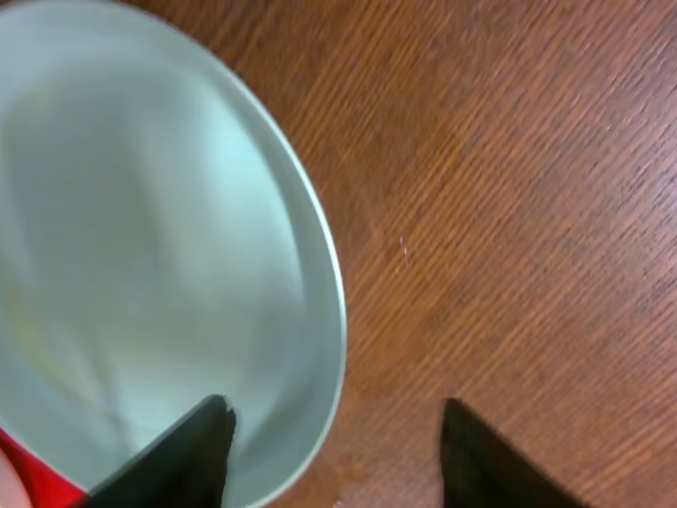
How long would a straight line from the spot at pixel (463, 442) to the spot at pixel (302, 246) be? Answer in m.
0.101 metres

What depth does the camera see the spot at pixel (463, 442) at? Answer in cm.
7.5 centimetres

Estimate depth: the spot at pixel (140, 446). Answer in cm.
20.1 centimetres

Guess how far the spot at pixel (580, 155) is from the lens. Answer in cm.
13.9 centimetres

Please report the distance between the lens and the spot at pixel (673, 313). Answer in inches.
5.6 inches

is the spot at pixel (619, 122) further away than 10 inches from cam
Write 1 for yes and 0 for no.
0

